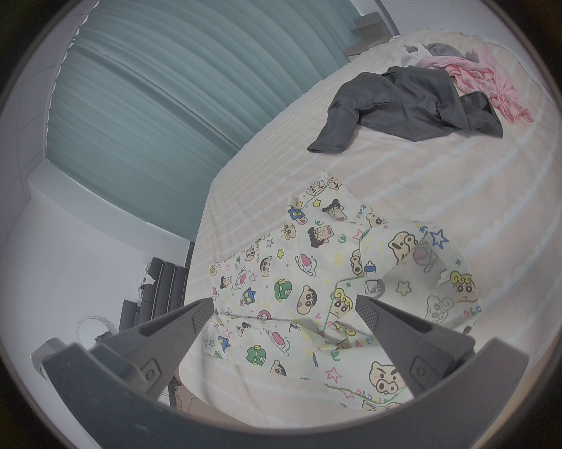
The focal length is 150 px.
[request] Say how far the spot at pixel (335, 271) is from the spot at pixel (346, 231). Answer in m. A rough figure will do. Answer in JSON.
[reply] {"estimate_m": 0.07}
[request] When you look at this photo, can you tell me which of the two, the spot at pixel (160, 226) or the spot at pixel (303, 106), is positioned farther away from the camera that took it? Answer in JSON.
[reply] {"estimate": "spot at pixel (160, 226)"}
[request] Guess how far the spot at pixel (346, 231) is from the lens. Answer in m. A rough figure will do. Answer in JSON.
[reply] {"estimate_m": 0.25}
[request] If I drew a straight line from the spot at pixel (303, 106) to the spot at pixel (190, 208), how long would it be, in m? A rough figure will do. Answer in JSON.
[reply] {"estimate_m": 1.76}
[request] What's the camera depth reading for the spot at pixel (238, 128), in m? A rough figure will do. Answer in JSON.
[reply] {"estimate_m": 1.18}
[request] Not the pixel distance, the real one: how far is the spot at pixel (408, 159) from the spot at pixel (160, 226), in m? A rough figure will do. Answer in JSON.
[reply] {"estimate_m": 2.62}
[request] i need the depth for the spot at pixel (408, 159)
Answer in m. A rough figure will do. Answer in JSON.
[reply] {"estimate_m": 0.23}
